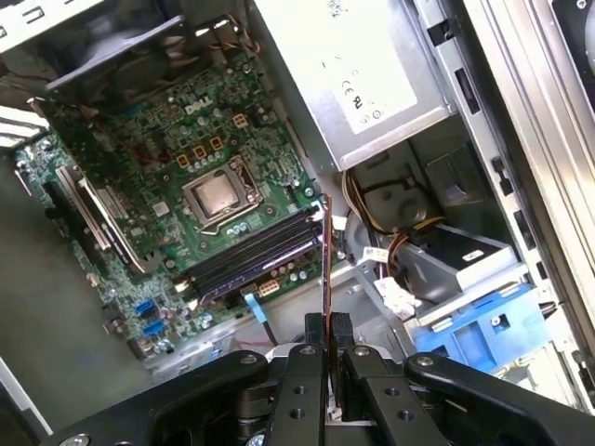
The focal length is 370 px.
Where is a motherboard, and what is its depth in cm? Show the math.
Pixel: (180, 197)
Endpoints: (72, 245), (289, 134)
Size in the image = √((289 − 72)² + (245 − 134)²) = 244 px
True size ≈ 24.2 cm
Depth = focal length × true size / size in the image = 370 × 24.2 / 244 = 36.7 cm
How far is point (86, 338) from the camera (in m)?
0.330
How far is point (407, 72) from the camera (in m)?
0.218
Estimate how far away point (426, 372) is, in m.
0.104
